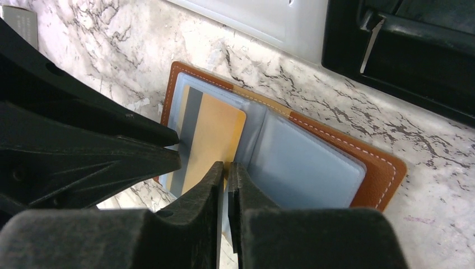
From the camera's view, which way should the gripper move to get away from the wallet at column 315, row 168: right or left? left
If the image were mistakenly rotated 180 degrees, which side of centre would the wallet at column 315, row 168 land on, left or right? left
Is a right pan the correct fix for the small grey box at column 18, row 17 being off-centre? no
